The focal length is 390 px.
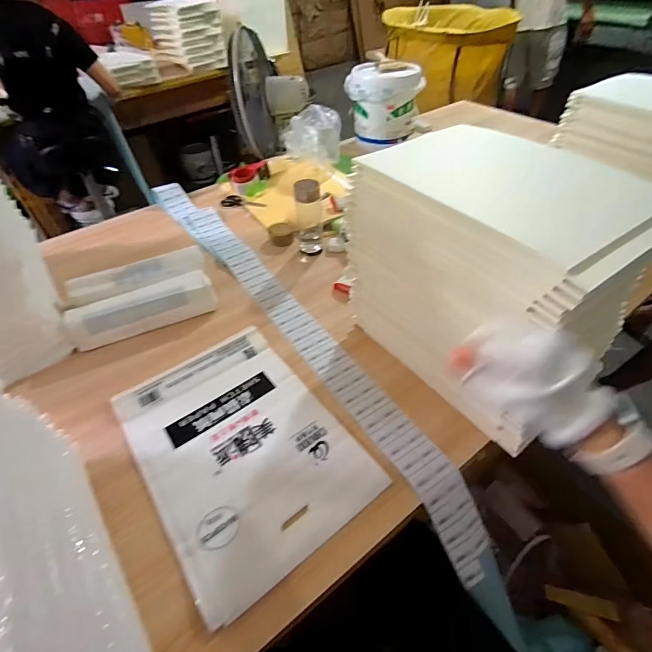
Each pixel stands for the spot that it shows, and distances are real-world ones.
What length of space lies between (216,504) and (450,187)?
66.3 cm

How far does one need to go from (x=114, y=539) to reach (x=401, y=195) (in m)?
0.645

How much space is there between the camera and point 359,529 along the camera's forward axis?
57.8 centimetres

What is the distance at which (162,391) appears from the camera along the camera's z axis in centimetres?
74.3

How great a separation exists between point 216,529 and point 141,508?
12.4 centimetres

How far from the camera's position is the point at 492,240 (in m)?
0.480

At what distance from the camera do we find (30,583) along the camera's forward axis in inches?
13.21

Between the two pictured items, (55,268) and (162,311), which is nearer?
(162,311)

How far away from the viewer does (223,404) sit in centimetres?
72.7

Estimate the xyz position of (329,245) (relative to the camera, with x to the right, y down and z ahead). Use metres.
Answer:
(0.010, -0.217, 1.053)

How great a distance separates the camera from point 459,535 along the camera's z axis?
608 mm

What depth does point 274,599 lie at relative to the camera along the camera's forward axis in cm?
52.4

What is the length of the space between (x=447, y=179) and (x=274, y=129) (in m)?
1.046

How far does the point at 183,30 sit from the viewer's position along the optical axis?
2.217 metres

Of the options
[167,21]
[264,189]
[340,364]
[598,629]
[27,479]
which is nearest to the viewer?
[27,479]

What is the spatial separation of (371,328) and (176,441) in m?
0.424

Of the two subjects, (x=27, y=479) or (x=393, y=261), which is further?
(x=393, y=261)

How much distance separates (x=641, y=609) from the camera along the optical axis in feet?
3.009

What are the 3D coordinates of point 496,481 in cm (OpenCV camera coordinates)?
(48.2, 43.9, 110.2)

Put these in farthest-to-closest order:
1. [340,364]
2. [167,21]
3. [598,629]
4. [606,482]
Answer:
[167,21] > [598,629] > [340,364] > [606,482]

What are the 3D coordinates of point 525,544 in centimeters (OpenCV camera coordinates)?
(49.9, 54.9, 97.9)

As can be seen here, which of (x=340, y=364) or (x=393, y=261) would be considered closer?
(x=393, y=261)

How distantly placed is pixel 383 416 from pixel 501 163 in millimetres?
470
